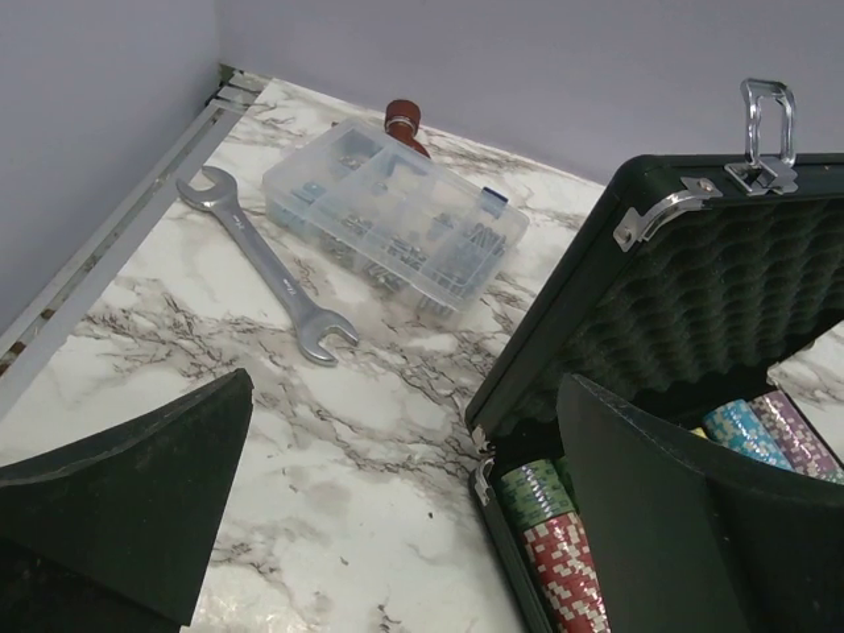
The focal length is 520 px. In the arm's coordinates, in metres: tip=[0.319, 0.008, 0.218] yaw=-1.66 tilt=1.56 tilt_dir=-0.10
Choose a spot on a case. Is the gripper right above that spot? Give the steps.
Case: pixel (699, 276)
Going straight down, the gripper lands at: (327, 566)
Offset right in the image ≈ 0.154 m
Offset up in the image ≈ 0.100 m
Image right, in the arm's axes = (cos(yaw), sin(yaw)) = (cos(-1.66), sin(-1.66)) = (-0.089, -0.996)
Image up, in the arm's axes = (-sin(yaw), cos(yaw)) = (0.996, -0.089)
Move = offset right · image right + offset up · image up = 0.154 · (-0.089, -0.996) + 0.100 · (0.996, -0.089) = (0.086, -0.162) m
Goal = tip + move = (0.319, 0.008) + (0.086, -0.162) = (0.405, -0.154) m
Distance to move = √(0.086² + (-0.162)²) = 0.183 m
Lined up (within 0.02 m)? 0.183 ≥ 0.02, so no
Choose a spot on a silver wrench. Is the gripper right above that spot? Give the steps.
Silver wrench: pixel (314, 322)
Going straight down, the gripper lands at: (327, 566)
Offset right in the image ≈ -0.030 m
Offset up in the image ≈ 0.168 m
Image right, in the arm's axes = (cos(yaw), sin(yaw)) = (cos(-1.66), sin(-1.66)) = (-0.089, -0.996)
Image up, in the arm's axes = (-sin(yaw), cos(yaw)) = (0.996, -0.089)
Move = offset right · image right + offset up · image up = -0.030 · (-0.089, -0.996) + 0.168 · (0.996, -0.089) = (0.170, 0.015) m
Goal = tip + move = (0.319, 0.008) + (0.170, 0.015) = (0.489, 0.023) m
Distance to move = √(0.170² + 0.015²) = 0.171 m
Lined up (within 0.02 m)? 0.171 ≥ 0.02, so no
